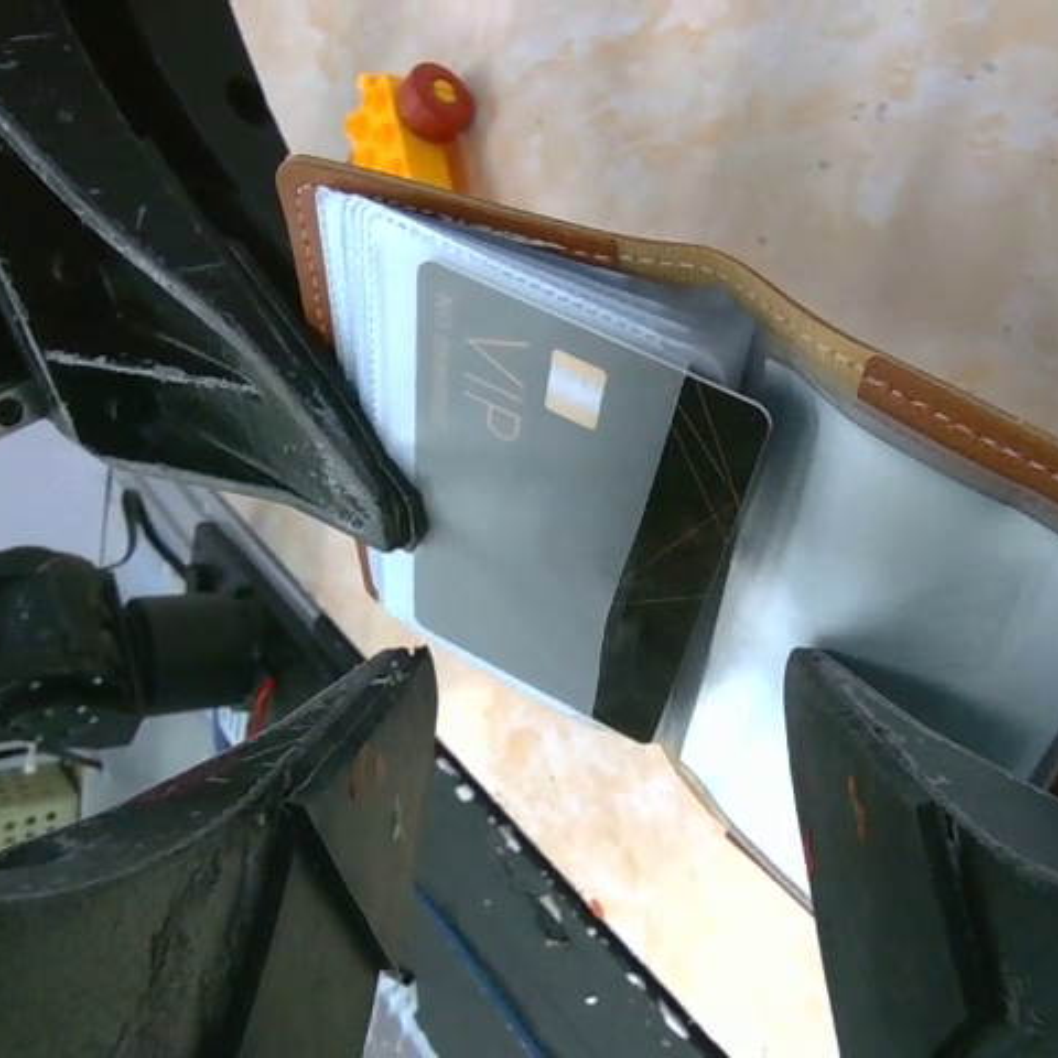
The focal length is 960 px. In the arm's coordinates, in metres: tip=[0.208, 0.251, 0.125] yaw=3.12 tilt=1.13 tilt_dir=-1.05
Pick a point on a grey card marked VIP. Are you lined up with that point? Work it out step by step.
Grey card marked VIP: pixel (521, 474)
Where the gripper would land if lowered straight down: (669, 660)
Error right in the image ≈ -0.010 m
Error up in the image ≈ 0.030 m
Image right, in the arm's axes = (cos(yaw), sin(yaw)) = (cos(3.12), sin(3.12)) = (-1.000, 0.022)
Image up, in the arm's axes = (-sin(yaw), cos(yaw)) = (-0.022, -1.000)
Move = error right × image right + error up × image up = -0.010 × (-1.000, 0.022) + 0.030 × (-0.022, -1.000) = (0.009, -0.030) m
Goal = tip + move = (0.208, 0.251) + (0.009, -0.030) = (0.217, 0.221) m
Distance to move = √(0.009² + (-0.030)²) = 0.031 m
Lined up (within 0.02 m)? 0.031 ≥ 0.02, so no
